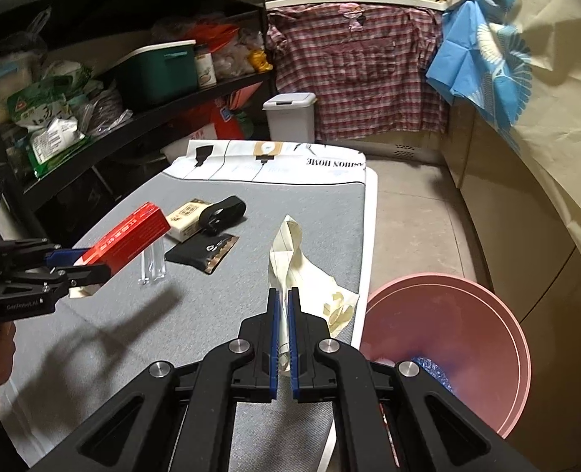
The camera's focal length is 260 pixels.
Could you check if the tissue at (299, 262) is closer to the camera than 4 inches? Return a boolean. false
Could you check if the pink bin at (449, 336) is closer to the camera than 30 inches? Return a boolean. true
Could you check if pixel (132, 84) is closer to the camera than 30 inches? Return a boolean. true
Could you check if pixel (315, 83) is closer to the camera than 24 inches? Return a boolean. false
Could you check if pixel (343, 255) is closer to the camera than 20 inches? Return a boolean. true
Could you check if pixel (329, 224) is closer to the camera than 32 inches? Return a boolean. true
